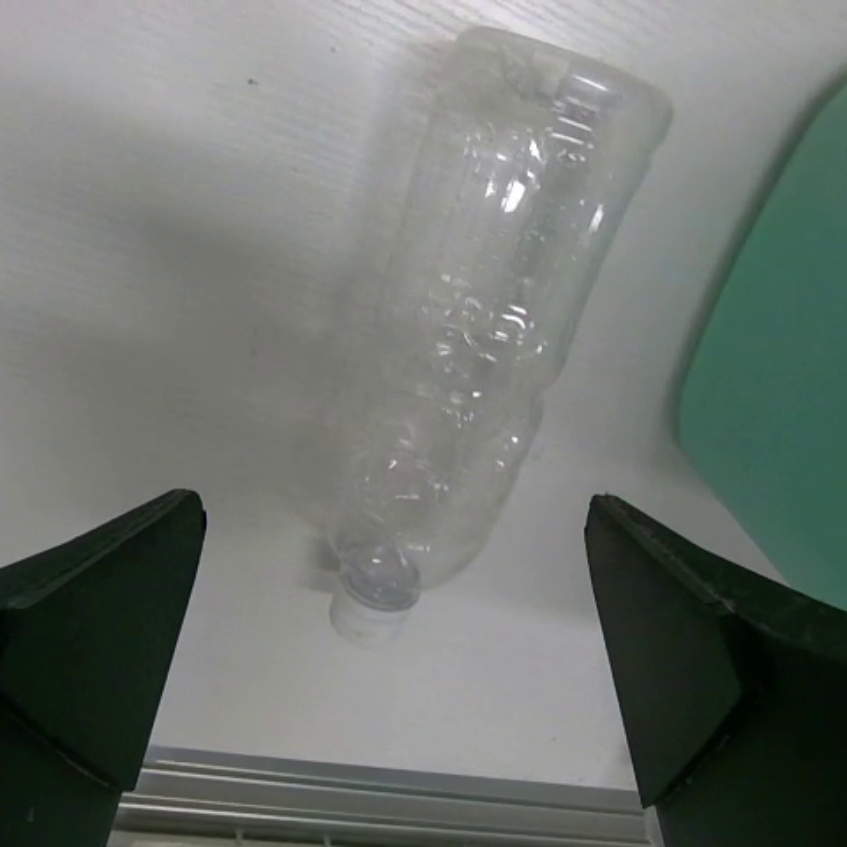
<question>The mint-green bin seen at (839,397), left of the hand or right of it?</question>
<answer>right</answer>
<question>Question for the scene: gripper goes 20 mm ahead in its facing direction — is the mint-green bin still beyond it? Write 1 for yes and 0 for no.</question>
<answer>1</answer>
